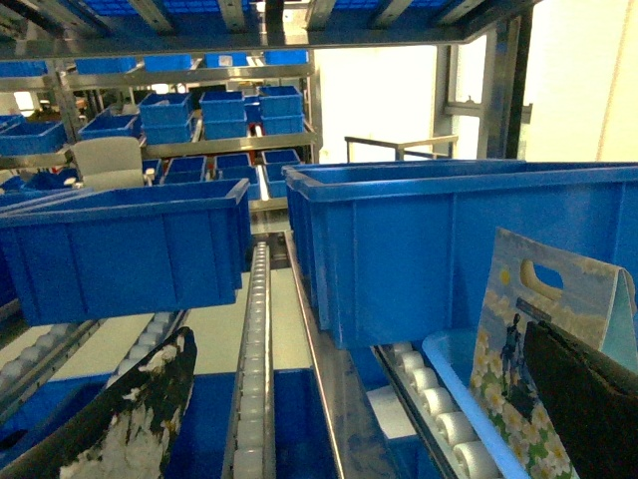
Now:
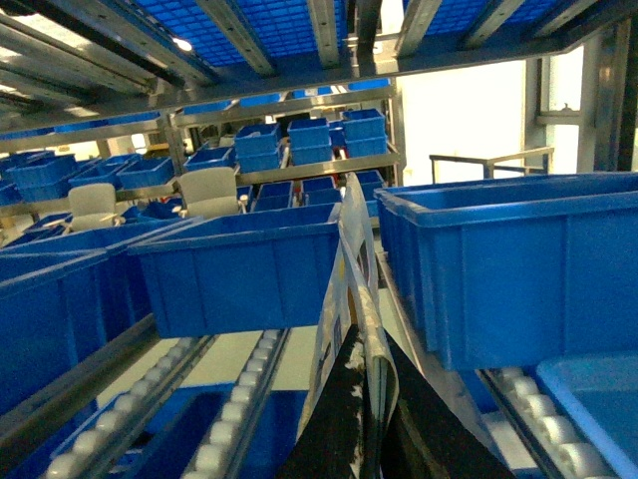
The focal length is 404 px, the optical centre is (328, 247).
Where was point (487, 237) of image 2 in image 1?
[378, 212]
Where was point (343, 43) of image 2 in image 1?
[251, 7]
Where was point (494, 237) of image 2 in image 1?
[385, 212]
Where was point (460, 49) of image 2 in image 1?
[370, 27]
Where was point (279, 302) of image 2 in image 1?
[172, 282]
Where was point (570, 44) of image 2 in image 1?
[472, 34]
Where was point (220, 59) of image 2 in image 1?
[107, 7]
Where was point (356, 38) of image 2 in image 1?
[264, 3]
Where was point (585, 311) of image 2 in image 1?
[468, 287]
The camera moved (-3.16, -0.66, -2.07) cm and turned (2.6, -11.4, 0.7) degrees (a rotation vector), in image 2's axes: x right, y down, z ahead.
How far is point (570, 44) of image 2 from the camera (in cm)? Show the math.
In image 1: (472, 34)
Lens distortion: small
Corrected for the turn = (472, 34) rotated by (-2.6, 11.4, -0.7) degrees = (563, 35)
Shift in y = 35 − 44 = -9 px, too small to triangulate
Depth by eye ≈ 86.1 cm
